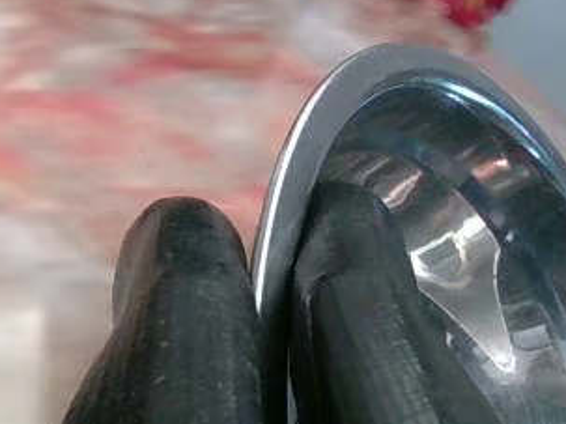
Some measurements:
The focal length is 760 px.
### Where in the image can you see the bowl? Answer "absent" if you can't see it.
x=475, y=292

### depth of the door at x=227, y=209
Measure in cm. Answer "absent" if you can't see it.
absent

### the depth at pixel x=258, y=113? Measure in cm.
44.4

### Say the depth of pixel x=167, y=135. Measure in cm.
36.6

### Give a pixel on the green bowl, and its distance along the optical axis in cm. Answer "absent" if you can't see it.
absent

